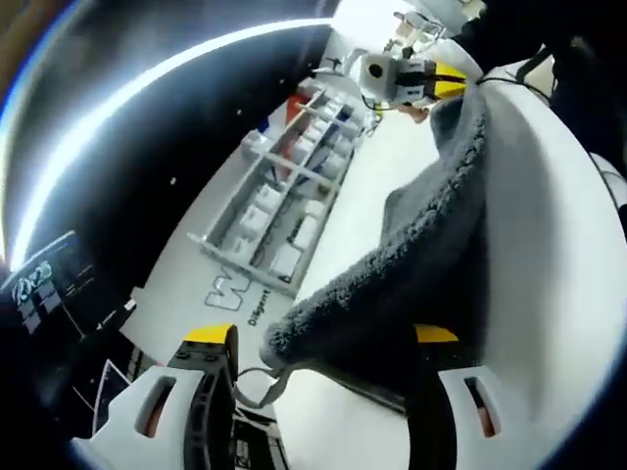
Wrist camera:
range the surface at (251,180) to the surface at (156,135) (m):
1.50
farther from camera (the surface at (315,203) vs the surface at (180,109)):
surface at (315,203)
the surface at (156,135) depth (m):
1.58
distance camera to the surface at (215,197) (m):
2.98
the surface at (315,87) or the surface at (272,58) farther away:
surface at (315,87)
spatial distance the surface at (215,197) to the surface at (272,58) (m):
2.76
the surface at (251,180) depth estimate (m):
2.77
